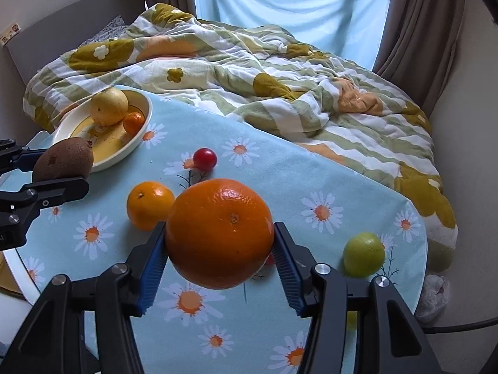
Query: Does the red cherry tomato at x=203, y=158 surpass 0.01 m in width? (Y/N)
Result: Y
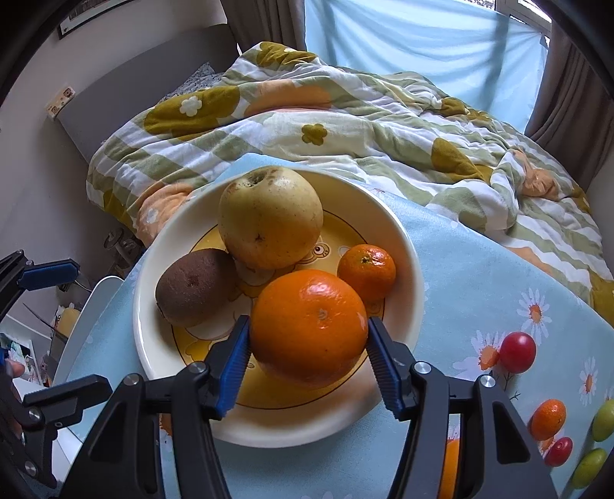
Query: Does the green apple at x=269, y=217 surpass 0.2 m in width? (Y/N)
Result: N
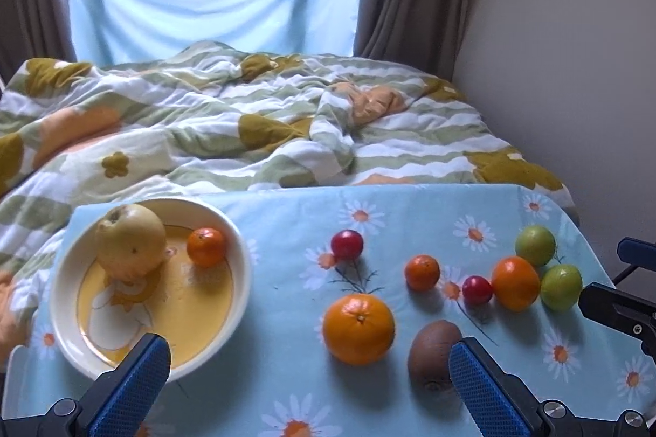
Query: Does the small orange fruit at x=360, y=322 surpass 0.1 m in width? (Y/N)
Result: N
